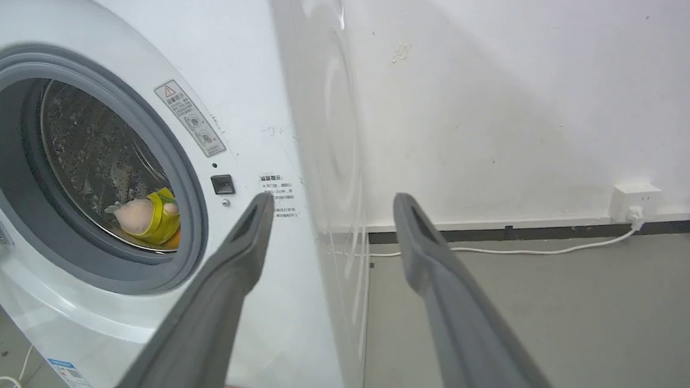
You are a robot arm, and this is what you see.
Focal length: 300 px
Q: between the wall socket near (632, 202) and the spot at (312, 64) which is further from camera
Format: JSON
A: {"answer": "wall socket near (632, 202)"}
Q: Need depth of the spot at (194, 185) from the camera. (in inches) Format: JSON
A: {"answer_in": 12.6}
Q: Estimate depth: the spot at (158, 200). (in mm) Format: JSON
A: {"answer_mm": 539}
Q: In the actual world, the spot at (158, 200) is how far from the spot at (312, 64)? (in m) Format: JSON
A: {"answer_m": 0.413}
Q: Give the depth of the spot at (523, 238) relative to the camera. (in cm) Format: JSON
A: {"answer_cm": 85.9}
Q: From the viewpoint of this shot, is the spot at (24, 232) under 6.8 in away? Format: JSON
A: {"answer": false}
